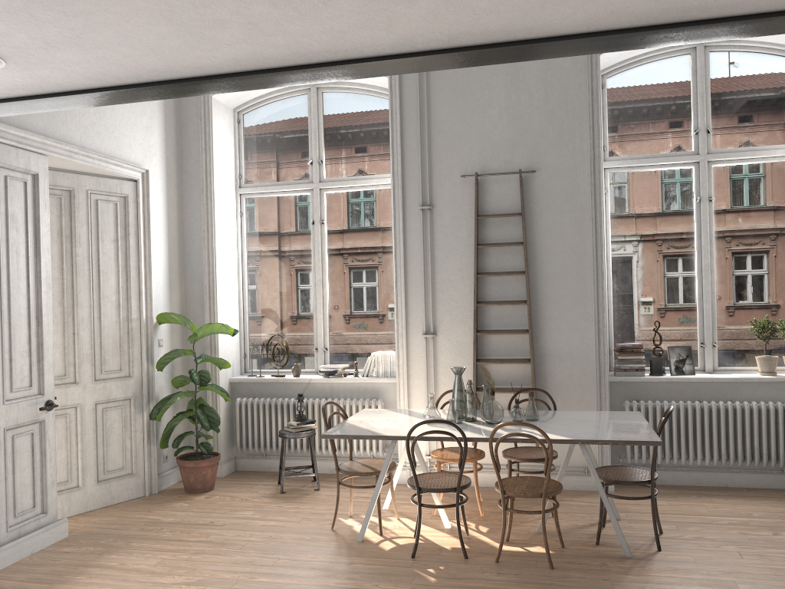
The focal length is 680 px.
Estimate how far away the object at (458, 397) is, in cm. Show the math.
Edges: (460, 366), (457, 422)
Real span ≈ 42.7 cm
Apparent span = √((460 - 457)² + (422 - 366)²) = 56 px
Depth = focal length · real span / apparent span = 680 · 42.7 / 56 = 518.5 cm
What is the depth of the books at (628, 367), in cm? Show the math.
Edges: (614, 368), (645, 367)
Real span ≈ 27.4 cm
Apparent span = √((645 - 614)² + (368 - 367)²) = 31 px
Depth = focal length · real span / apparent span = 680 · 27.4 / 31 = 601.0 cm
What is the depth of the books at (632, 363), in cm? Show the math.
Edges: (615, 363), (646, 362)
Real span ≈ 27.2 cm
Apparent span = √((646 - 615)² + (363 - 362)²) = 31 px
Depth = focal length · real span / apparent span = 680 · 27.2 / 31 = 596.6 cm
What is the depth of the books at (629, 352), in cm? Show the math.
Edges: (614, 352), (645, 353)
Real span ≈ 27.6 cm
Apparent span = √((645 - 614)² + (353 - 352)²) = 31 px
Depth = focal length · real span / apparent span = 680 · 27.6 / 31 = 605.4 cm
